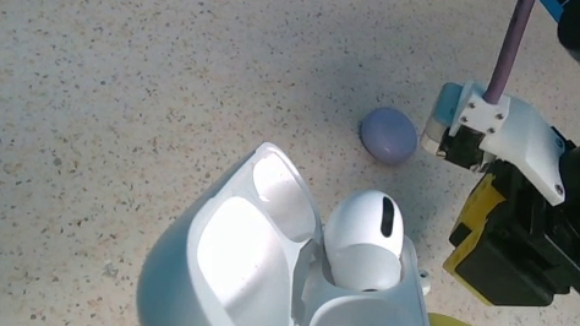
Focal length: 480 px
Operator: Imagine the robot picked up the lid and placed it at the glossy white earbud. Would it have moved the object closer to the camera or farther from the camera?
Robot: Farther
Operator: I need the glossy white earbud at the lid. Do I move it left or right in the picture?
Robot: Left
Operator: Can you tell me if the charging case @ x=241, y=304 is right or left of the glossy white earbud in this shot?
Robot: Left
